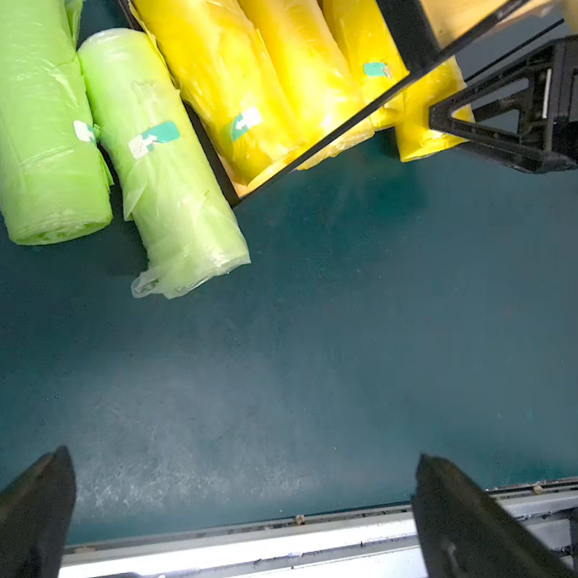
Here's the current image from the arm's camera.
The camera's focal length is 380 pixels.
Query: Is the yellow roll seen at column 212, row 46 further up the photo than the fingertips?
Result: Yes.
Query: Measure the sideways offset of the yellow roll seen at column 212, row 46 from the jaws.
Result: 1.9cm to the left.
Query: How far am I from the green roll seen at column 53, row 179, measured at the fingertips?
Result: Approximately 15.3cm.
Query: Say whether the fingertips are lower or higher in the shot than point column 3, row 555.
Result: Higher.
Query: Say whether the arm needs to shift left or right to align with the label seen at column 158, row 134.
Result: Left.
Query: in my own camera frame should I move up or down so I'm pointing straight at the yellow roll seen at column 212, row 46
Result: Up.
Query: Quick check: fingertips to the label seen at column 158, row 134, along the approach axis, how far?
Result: Approximately 14.9cm.
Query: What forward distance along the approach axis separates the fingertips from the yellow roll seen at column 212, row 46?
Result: Approximately 18.0cm.
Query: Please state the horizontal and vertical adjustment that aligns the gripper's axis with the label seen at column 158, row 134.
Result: 4.6cm to the left and 5.3cm up.
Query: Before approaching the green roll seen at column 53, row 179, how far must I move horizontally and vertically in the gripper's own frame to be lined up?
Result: 9.1cm to the left and 3.9cm up.
